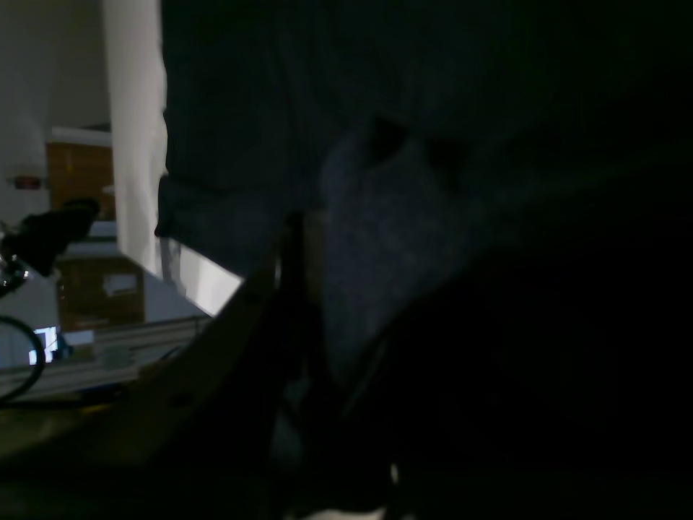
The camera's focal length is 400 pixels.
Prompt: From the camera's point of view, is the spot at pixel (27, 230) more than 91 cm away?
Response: No

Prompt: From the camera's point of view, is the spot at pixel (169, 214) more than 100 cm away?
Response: No

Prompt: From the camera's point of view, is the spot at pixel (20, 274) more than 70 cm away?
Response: No

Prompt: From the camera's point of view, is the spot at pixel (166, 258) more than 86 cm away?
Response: No

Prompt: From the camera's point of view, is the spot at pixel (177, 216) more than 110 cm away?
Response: No

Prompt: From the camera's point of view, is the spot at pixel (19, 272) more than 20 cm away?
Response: Yes

